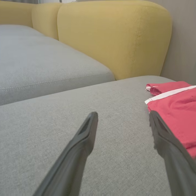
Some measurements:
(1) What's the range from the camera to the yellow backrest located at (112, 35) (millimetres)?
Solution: Approximately 752 millimetres
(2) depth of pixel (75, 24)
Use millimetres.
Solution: Approximately 1115 millimetres
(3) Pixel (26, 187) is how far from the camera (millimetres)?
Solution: Approximately 172 millimetres
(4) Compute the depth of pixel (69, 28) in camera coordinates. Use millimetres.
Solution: Approximately 1230 millimetres
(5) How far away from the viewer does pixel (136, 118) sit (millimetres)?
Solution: Approximately 291 millimetres
